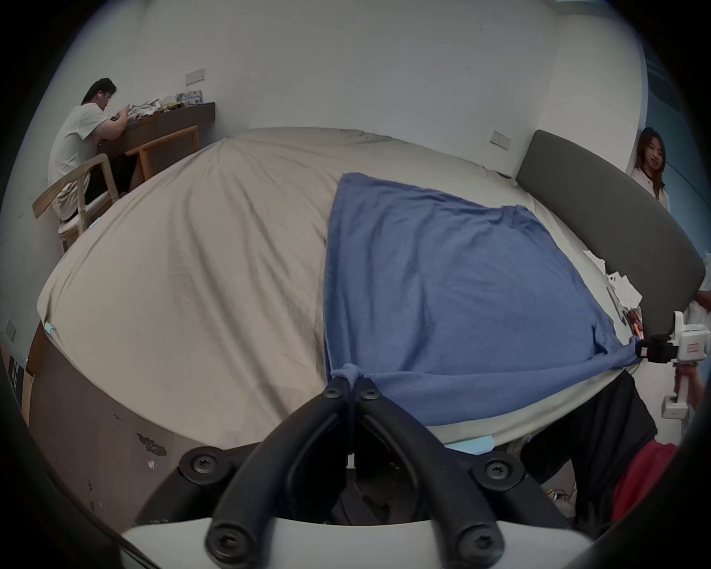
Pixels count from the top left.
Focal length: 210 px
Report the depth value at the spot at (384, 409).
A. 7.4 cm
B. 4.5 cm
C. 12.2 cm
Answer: A.
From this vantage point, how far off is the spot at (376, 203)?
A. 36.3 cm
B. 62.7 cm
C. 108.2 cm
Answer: A.
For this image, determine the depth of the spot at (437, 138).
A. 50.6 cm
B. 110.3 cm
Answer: B.
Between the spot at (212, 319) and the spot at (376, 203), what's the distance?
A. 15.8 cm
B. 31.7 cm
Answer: B.
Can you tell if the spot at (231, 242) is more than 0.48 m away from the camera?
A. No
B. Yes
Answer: A.
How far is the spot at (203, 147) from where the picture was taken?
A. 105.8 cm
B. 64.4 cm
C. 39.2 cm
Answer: A.
